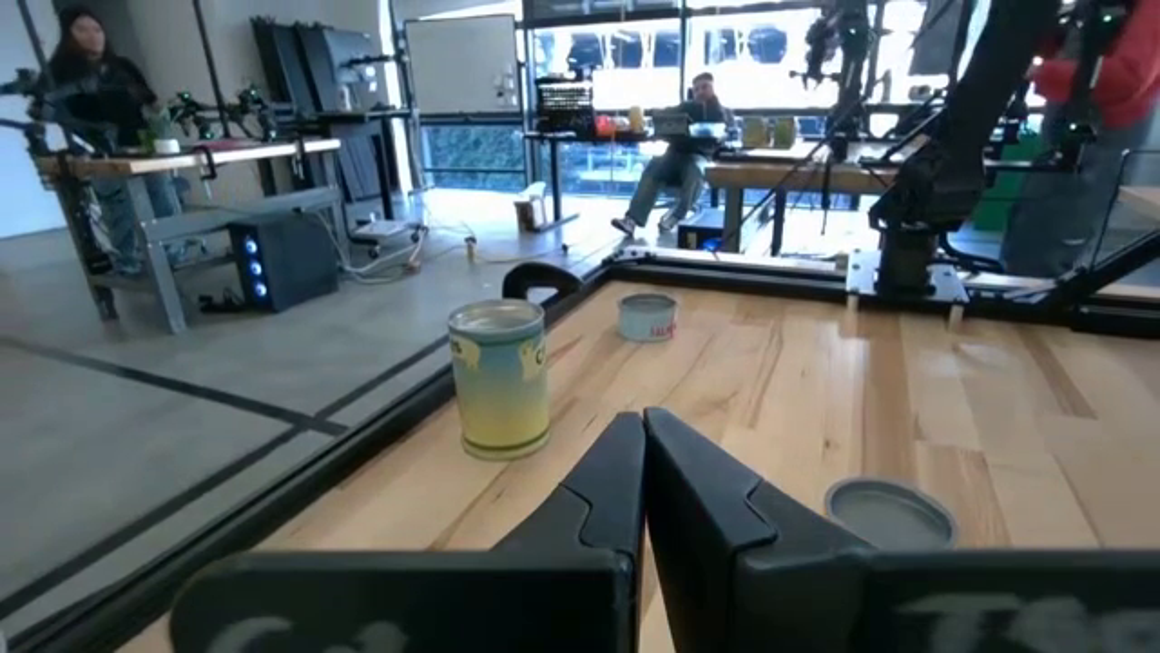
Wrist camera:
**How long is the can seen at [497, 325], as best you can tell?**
~11.4cm

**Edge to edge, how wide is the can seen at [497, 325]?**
~6.3cm

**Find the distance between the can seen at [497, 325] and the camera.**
~40.0cm

